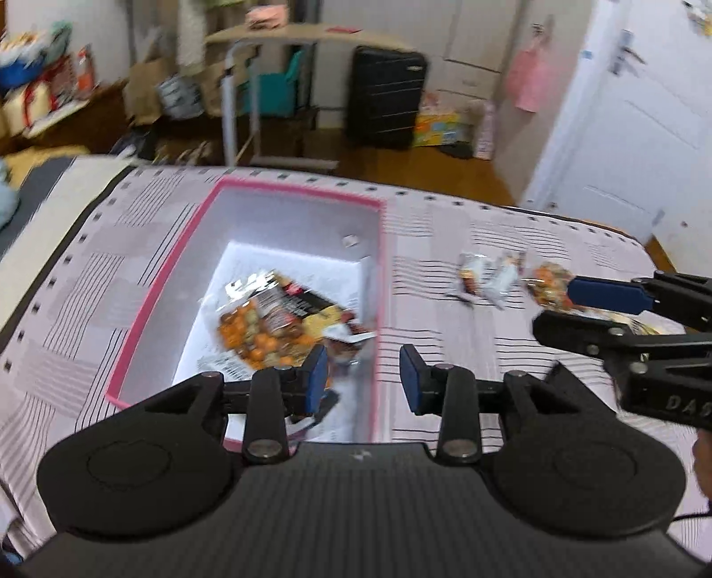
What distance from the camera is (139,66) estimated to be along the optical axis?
110.8cm

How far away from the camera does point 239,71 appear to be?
3.772 feet

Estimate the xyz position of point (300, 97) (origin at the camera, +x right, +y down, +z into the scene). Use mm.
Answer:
(-301, -899, 1491)

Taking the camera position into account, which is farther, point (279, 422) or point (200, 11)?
point (200, 11)

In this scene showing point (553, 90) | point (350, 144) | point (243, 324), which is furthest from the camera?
point (350, 144)

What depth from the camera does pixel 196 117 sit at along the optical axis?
54.75 inches

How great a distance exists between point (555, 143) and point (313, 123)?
4.079 ft

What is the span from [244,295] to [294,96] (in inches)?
54.14

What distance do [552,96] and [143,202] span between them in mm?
1502

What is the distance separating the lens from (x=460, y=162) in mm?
1695

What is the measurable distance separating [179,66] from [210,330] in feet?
4.089

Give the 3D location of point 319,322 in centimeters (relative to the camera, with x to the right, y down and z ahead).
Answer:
(-4.6, 5.3, 36.9)

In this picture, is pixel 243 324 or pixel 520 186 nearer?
pixel 243 324

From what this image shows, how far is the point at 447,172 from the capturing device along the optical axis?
1593mm

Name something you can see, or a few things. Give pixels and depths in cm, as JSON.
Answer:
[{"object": "pink box", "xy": [297, 222], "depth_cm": 40.8}, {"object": "white door", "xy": [622, 134], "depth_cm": 105.4}]

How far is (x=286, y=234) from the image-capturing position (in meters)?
0.425

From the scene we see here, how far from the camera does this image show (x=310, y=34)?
0.755 meters

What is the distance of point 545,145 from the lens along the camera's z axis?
1210 mm
